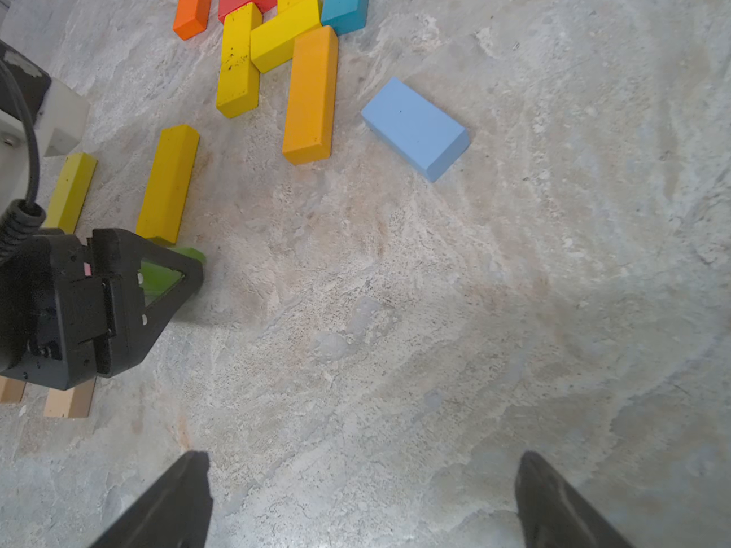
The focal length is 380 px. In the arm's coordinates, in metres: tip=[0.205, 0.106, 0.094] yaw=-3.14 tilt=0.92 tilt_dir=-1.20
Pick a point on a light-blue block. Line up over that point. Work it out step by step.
Light-blue block: pixel (428, 137)
Spot straight below the gripper: (443, 442)
Offset right in the picture ≈ 0.006 m (measured in the arm's xy plane; from this camera angle, the point appears left of the landing spot)
Offset up in the picture ≈ 0.138 m
Picture right, in the arm's axes = (cos(yaw), sin(yaw)) = (cos(-3.14), sin(-3.14)) = (-1.000, -0.002)
Picture up, in the arm's axes = (-sin(yaw), cos(yaw)) = (0.002, -1.000)
Move = offset right · picture right + offset up · picture up = 0.006 · (-1.000, -0.002) + 0.138 · (0.002, -1.000) = (-0.006, -0.138) m
New position = tip + move = (0.205, 0.106) + (-0.006, -0.138) = (0.199, -0.032) m
Distance to move = √((-0.006)² + (-0.138)²) = 0.138 m
Lined up already (within 0.02 m)? 0.138 ≥ 0.02, so no
